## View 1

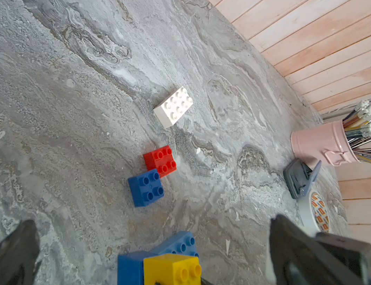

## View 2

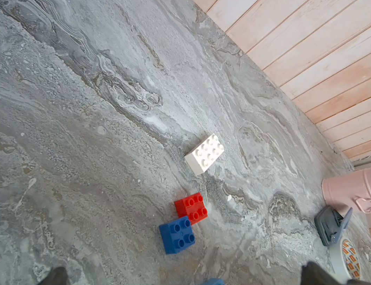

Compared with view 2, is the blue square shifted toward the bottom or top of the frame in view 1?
Top

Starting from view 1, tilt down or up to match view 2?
Up

